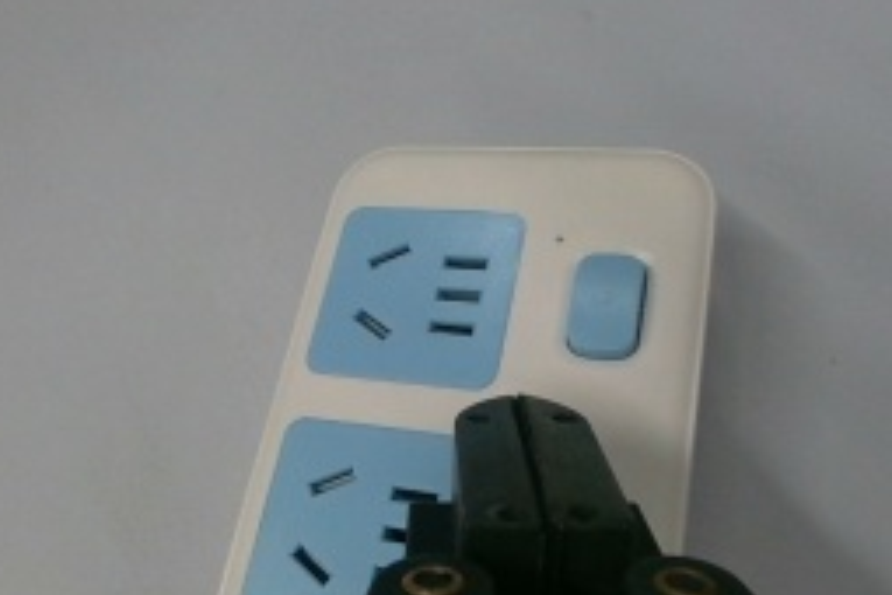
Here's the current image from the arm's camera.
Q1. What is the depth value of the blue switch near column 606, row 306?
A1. The camera is 4.8 inches from the blue switch near column 606, row 306.

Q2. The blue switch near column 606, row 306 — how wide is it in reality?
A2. I'd say 0.4 inches.

